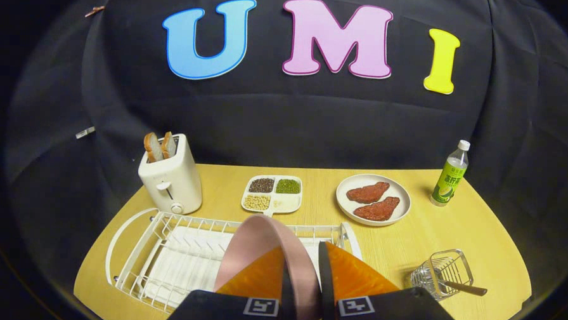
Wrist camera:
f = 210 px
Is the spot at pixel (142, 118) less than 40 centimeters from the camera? No.
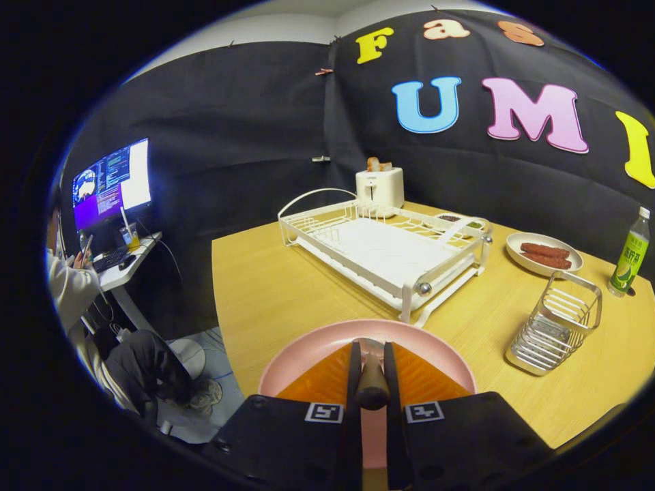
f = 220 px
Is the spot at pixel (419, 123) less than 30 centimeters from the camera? No.
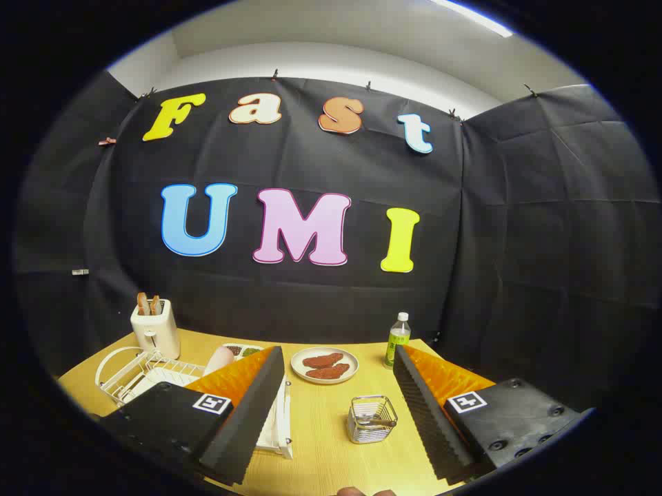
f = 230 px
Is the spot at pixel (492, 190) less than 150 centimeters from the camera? Yes.
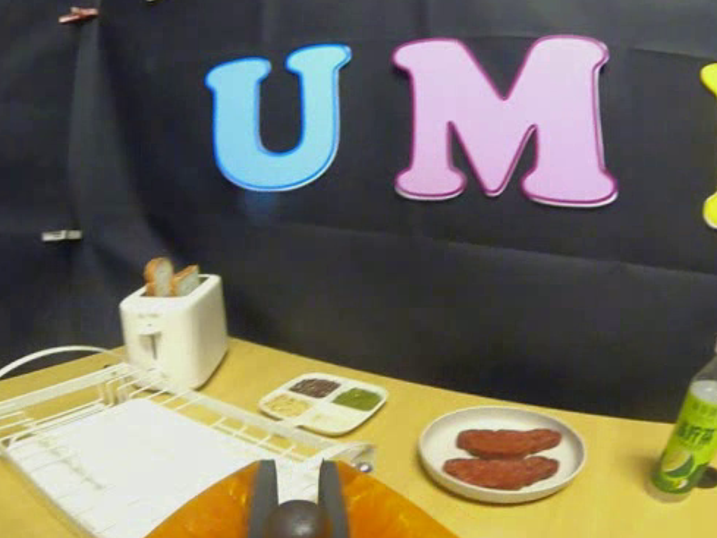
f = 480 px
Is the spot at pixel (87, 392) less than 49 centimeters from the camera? No.
